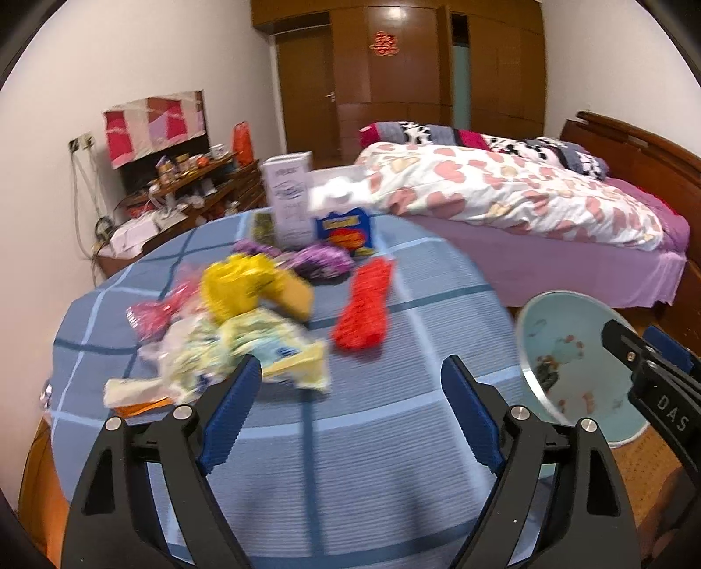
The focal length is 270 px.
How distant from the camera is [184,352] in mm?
174

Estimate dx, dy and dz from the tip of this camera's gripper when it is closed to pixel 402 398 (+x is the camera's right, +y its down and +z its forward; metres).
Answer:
(0.039, 0.049, 0.058)

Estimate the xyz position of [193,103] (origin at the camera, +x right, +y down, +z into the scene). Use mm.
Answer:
(-1150, -1349, 1384)

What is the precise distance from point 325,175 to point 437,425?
0.279m

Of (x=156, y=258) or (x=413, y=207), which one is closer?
(x=156, y=258)

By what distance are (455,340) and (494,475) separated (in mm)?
124

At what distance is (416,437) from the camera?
0.161 meters

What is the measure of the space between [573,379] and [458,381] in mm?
390

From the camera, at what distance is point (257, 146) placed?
2901 mm

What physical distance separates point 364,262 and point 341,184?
3.94 inches

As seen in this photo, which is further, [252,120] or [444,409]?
[252,120]

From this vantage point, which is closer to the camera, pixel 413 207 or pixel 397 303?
pixel 397 303

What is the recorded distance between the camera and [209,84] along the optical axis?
168.8 centimetres

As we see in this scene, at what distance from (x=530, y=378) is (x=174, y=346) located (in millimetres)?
302

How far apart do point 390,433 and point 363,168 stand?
27.9 centimetres

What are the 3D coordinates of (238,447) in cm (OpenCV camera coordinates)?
(-8.4, 11.9, 16.4)

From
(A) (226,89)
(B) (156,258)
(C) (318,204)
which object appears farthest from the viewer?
(A) (226,89)

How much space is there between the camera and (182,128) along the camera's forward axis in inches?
53.03

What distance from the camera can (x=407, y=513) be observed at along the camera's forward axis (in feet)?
0.385

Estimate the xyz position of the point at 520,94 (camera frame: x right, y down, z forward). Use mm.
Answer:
(2120, -2415, 2220)

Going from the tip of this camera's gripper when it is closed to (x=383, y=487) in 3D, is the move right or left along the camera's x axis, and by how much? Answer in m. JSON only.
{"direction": "right", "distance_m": 0.021}

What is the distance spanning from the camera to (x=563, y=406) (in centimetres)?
31.5

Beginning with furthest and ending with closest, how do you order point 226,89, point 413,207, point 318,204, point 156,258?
point 226,89
point 413,207
point 156,258
point 318,204

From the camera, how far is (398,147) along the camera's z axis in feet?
4.218

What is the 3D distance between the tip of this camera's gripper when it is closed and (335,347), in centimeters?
11.0

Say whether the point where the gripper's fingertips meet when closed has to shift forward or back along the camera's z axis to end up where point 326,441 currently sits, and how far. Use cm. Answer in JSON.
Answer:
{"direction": "forward", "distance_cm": 3.8}

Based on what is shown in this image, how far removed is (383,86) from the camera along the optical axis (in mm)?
2493
